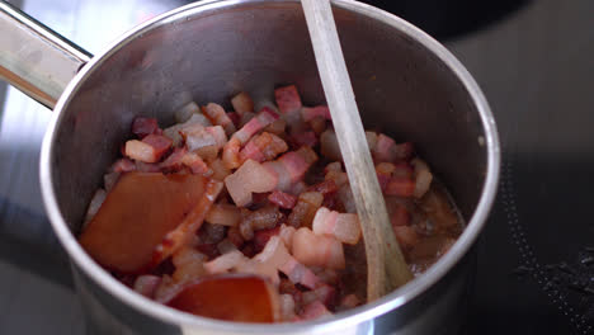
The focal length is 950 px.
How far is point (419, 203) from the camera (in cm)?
43.1
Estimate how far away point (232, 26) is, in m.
0.423
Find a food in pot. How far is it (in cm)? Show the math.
Pixel: (254, 212)
Edge pixels: (86, 216), (452, 212)
Size in pixels = sqrt((452 - 86)^2 + (216 - 212)^2) = 366 px
Actual size: about 15.5 cm
Depth = focal length * actual size / size in pixels = 950 * 15.5 / 366 = 40.2 cm
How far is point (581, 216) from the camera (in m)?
0.451
